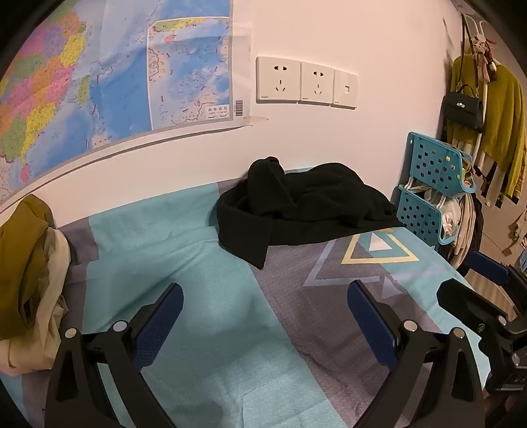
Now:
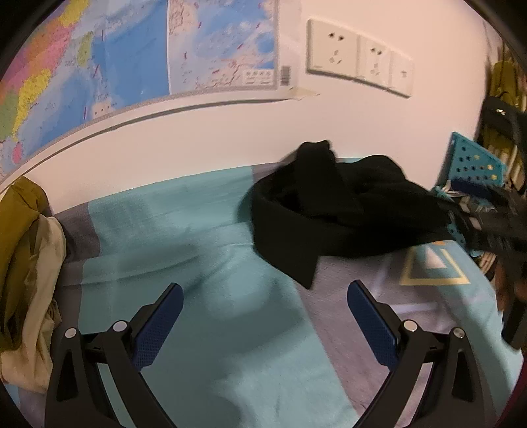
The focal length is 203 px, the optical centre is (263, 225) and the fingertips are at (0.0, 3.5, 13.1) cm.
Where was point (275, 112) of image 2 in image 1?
[233, 138]
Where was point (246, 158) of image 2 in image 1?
[212, 176]
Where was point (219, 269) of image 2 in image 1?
[193, 260]
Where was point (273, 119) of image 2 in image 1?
[232, 144]
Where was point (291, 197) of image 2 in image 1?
[245, 202]
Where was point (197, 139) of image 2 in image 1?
[174, 164]
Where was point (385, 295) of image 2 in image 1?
[325, 271]
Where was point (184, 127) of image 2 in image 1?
[164, 155]
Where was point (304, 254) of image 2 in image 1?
[256, 244]
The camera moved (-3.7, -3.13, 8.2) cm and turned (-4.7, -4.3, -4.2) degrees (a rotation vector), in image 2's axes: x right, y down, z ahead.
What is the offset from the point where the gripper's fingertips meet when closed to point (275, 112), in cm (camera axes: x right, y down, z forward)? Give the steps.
In image 1: (233, 138)
Lens distortion: too large to triangulate
Estimated depth ≈ 28.7 cm
Right of the camera ≈ 1.8 cm
Down from the camera ≈ -18.1 cm
From the fingertips = (right, down, depth) − fingertips = (1.8, -18.1, 28.7) − (0.0, 3.5, 13.1) = (1.8, -21.6, 15.6) cm
Between the fingers? no
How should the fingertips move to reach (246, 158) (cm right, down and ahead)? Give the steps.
In image 1: (212, 176)
Lens distortion: too large to triangulate
Estimated depth ≈ 32.6 cm
Right of the camera ≈ -2.9 cm
Down from the camera ≈ -11.3 cm
From the fingertips = (right, down, depth) − fingertips = (-2.9, -11.3, 32.6) − (0.0, 3.5, 13.1) = (-2.9, -14.8, 19.5) cm
Between the fingers? no
